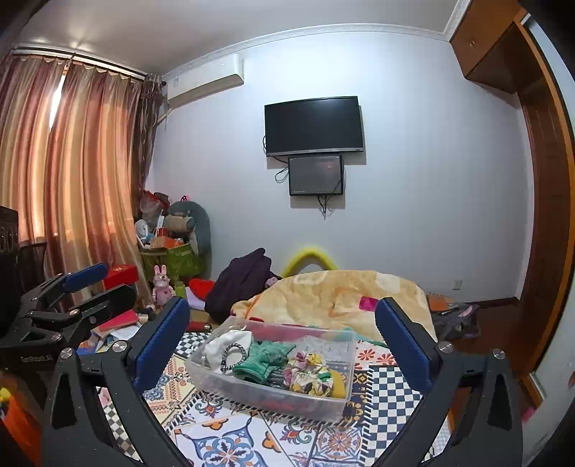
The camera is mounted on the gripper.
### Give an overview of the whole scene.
This is a room with pale walls, striped orange-brown curtains on the left and dark wooden trim on the right. Two dark screens and a white air conditioner are mounted on the wall. In front, a clear plastic bin of fabric items sits on a patterned surface, with black and blue gripper arms on either side.

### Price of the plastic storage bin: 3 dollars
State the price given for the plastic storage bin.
3 dollars

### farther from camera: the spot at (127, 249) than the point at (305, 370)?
yes

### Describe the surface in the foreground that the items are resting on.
The items rest on a surface covered with a colourful patchwork of floral and checkered patterns.

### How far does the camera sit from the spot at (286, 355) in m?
0.3

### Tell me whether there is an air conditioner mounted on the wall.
Yes, there is.

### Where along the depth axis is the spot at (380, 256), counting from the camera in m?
1.6

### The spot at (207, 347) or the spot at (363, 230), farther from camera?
spot at (363, 230)

